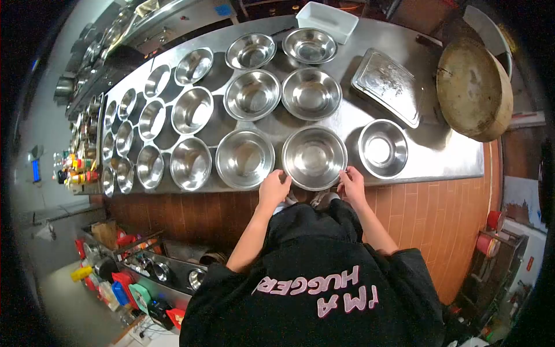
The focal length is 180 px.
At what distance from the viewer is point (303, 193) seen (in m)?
1.441

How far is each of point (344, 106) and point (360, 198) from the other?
0.330m

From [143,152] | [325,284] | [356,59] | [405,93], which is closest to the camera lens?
[325,284]

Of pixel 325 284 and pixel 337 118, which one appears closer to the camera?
pixel 325 284

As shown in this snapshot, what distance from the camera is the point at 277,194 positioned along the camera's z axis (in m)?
0.459

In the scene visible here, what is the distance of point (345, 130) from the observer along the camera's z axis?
0.561m

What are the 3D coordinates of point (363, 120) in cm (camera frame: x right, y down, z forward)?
(29.1, -22.0, 54.7)

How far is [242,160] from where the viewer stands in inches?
23.70

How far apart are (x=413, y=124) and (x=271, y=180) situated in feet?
1.736

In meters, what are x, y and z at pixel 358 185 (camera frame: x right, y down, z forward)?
(0.216, 0.007, 0.464)

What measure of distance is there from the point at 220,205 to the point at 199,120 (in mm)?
1015

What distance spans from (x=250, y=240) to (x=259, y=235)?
0.028m

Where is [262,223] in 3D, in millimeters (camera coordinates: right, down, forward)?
(-47, 104, 446)

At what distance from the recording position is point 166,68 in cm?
55.1

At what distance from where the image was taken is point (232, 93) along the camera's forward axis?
55.7 centimetres

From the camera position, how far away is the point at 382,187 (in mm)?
1282

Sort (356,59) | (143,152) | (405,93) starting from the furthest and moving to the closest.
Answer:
(143,152), (356,59), (405,93)

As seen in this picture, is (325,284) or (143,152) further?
(143,152)

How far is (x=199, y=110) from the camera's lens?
1.978ft

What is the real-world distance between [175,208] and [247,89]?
58.07 inches

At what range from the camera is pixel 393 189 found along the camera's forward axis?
4.198ft

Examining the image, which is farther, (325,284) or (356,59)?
(356,59)

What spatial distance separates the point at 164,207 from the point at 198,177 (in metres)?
1.319
